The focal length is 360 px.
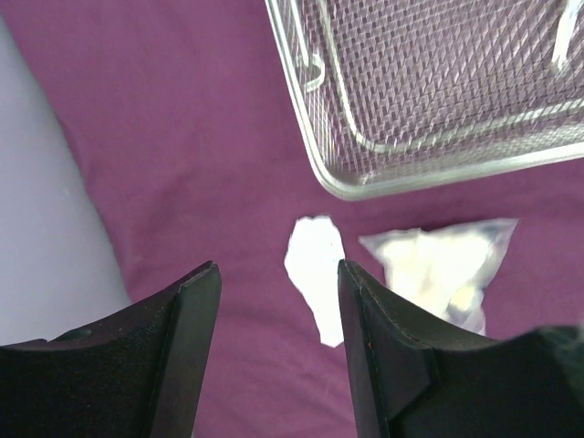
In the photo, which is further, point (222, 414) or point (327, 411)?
point (222, 414)

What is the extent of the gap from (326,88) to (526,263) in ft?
0.612

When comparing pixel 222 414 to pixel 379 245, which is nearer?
pixel 379 245

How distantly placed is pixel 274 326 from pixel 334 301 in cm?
6.4

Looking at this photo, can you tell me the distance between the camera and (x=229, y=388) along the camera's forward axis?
366mm

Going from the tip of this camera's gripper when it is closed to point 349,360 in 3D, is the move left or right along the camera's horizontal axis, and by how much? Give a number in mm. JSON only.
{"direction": "right", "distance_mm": 26}

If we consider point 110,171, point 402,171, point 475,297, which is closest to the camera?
point 402,171

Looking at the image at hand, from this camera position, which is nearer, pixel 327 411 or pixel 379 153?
pixel 379 153

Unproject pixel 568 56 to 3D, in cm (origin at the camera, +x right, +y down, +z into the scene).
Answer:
(16.0, -9.9, 20.8)

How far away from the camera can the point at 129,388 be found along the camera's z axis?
0.067 meters

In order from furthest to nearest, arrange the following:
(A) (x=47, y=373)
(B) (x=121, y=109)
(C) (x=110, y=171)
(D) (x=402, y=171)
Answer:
1. (C) (x=110, y=171)
2. (B) (x=121, y=109)
3. (D) (x=402, y=171)
4. (A) (x=47, y=373)

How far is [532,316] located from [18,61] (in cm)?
48.2

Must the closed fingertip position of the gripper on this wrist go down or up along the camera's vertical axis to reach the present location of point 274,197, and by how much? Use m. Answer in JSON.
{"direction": "up", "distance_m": 0.040}

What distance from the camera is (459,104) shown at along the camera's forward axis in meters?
0.231

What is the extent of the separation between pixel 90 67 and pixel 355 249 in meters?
0.271

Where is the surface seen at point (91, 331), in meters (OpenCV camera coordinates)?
(-0.043, 0.023, 0.075)

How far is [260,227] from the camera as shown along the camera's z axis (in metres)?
0.298

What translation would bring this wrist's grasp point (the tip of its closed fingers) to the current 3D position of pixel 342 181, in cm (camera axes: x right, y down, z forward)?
(3.5, -4.3, 5.9)

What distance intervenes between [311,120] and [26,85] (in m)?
0.295

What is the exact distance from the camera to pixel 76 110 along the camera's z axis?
320 mm

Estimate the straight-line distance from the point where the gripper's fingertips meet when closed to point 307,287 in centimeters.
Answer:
15.6

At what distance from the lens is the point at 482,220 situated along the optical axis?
248mm

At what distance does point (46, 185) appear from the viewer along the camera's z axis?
326 mm

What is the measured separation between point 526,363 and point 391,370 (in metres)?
0.039

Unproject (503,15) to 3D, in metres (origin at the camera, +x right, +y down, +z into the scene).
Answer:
(0.124, -0.124, 0.212)

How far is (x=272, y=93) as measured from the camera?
0.263 metres

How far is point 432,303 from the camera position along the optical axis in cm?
25.3
